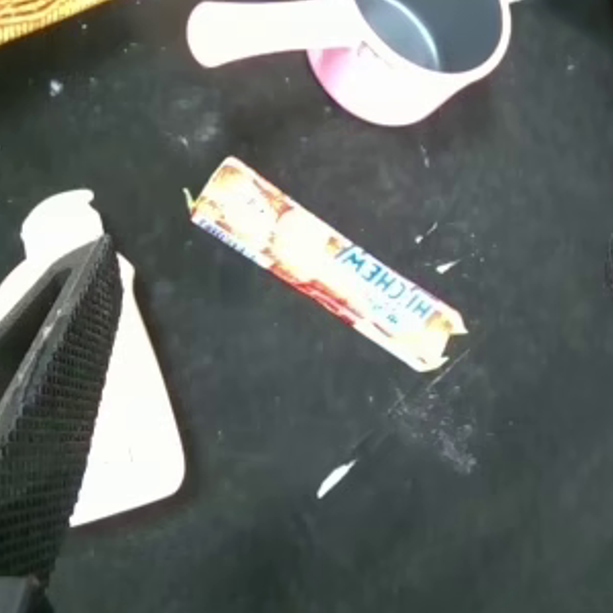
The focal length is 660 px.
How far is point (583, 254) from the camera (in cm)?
36.0
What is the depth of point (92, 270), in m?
0.108
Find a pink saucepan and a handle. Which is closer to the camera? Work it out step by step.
Pink saucepan: pixel (401, 29), depth ≈ 34.5 cm
Handle: pixel (233, 29), depth ≈ 24.1 cm
Comparison: 24.1 < 34.5
Closer to the camera: handle
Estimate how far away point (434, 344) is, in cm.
28.8
